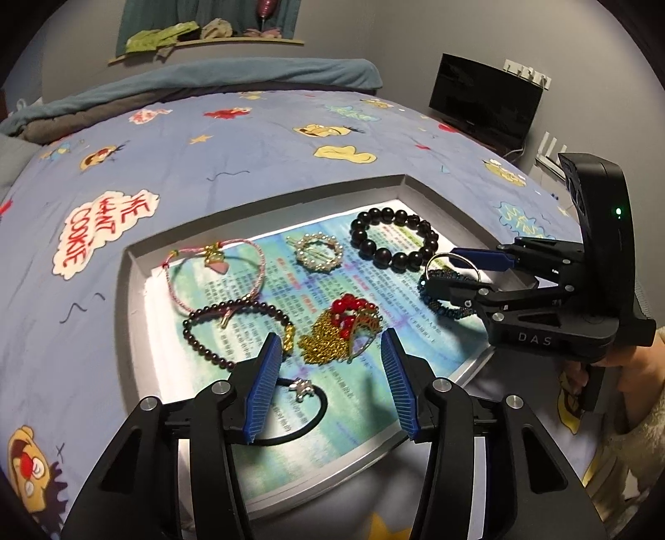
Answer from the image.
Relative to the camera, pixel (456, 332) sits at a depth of 6.8 inches.
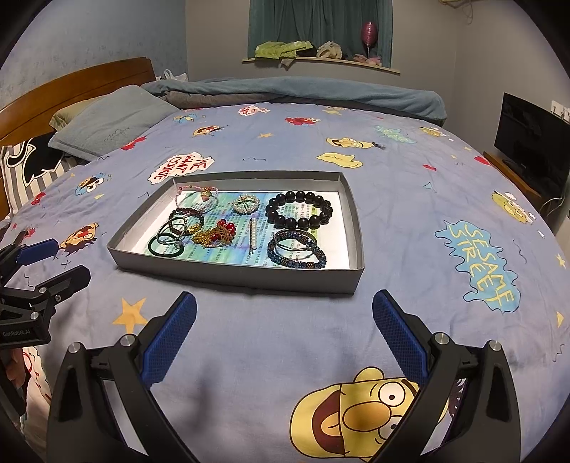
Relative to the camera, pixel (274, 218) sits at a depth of 10.9 inches.
